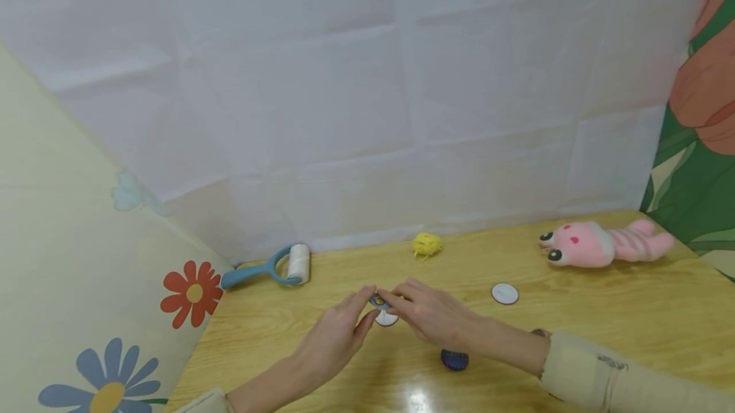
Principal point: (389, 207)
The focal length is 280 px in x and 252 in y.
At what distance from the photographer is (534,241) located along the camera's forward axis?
2.098ft

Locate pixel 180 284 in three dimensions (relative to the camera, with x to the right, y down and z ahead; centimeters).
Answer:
(-40.7, 16.6, 54.4)

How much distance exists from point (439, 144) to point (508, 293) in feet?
1.13

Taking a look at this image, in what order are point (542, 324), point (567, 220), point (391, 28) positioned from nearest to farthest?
point (391, 28)
point (542, 324)
point (567, 220)

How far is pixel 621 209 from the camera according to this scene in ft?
2.12

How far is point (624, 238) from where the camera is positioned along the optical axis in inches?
20.87

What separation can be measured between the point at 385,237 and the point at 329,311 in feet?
1.15

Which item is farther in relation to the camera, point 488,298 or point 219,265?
point 219,265

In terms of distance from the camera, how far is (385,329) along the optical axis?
1.703 ft

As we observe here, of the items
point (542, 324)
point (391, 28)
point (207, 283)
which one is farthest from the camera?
point (207, 283)

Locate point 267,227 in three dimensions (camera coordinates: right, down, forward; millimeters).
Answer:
(-287, 53, 663)

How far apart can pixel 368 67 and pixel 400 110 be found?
3.74 inches

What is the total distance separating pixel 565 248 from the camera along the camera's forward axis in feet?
1.79

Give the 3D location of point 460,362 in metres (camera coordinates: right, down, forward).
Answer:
(0.117, 0.279, 0.454)

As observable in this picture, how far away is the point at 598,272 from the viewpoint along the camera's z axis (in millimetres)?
547

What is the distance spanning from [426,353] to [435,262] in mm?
213

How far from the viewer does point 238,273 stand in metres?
0.64

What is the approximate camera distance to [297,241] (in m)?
0.71

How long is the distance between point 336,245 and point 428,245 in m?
0.23

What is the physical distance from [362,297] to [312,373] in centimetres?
10.9

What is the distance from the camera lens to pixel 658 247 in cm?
51.8

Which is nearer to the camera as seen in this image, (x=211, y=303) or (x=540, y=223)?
(x=211, y=303)
